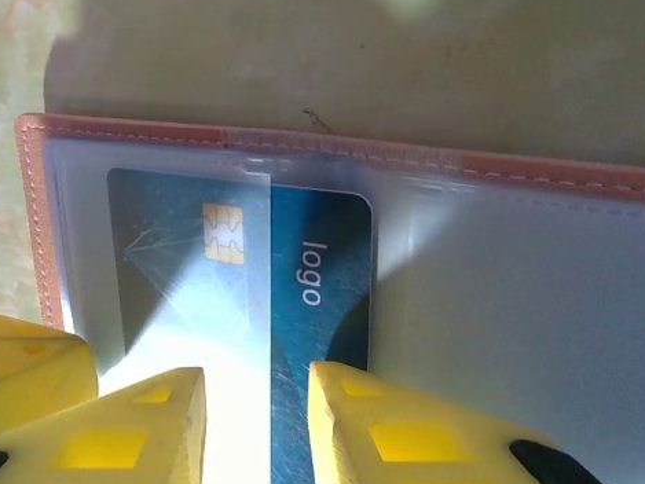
In the gripper's own coordinates, how far up or down is the blue credit card at (x=319, y=264) from its approach axis?
=> 2.0 cm up.
Which side would I find the blue credit card at (x=319, y=264) on relative to my fingers, left or right?
=> Right.
Would the hand remain short of the blue credit card at (x=319, y=264) following a 2 cm forward move along its axis? Yes or no?
=> No.
